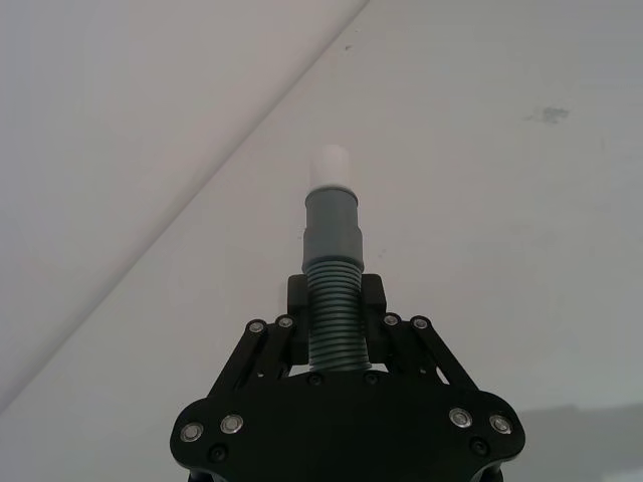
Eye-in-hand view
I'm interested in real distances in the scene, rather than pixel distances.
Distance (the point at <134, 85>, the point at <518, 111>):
31.0cm
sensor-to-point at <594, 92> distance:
28.6cm
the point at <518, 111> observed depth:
30.3cm
